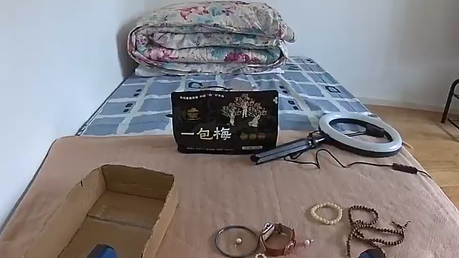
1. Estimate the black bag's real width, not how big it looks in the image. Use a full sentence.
Width-wise, the black bag comes in at 142 millimetres.
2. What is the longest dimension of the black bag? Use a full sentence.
The true length of the black bag, not its pixel size, is 235 millimetres.
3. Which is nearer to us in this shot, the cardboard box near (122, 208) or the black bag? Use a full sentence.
For the cardboard box near (122, 208) versus the black bag, closer to the camera is the cardboard box.
